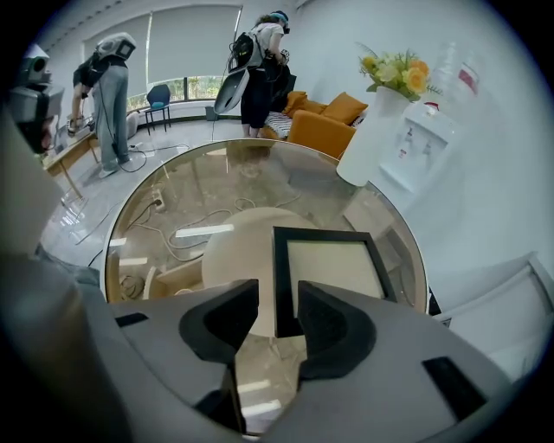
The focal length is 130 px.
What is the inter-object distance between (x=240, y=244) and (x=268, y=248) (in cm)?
9.6

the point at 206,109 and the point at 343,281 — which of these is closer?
the point at 343,281

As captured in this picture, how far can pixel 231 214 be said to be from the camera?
1.550 feet

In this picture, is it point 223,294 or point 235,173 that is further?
point 235,173

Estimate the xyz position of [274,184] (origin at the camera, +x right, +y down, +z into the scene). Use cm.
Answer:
(-1.3, -12.4, 49.1)

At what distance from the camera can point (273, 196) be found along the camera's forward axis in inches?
20.59

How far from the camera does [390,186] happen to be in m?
0.55

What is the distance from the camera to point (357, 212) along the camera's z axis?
0.36 meters

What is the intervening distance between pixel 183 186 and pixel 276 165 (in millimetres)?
304

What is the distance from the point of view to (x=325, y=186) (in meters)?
0.44

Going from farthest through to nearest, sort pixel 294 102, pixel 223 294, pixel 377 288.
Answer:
pixel 294 102 → pixel 377 288 → pixel 223 294

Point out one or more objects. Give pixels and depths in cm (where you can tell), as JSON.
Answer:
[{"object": "orange sofa", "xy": [329, 126], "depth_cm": 74.9}, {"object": "round glass table", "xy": [113, 252]}]

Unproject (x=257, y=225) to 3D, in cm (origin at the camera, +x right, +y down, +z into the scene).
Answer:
(-7.7, 3.0, 48.3)

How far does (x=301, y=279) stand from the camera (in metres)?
0.12

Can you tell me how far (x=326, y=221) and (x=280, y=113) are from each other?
169.1 centimetres

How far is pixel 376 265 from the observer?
0.445 ft

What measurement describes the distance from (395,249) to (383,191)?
498 millimetres

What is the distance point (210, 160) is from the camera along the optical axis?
1.066 feet
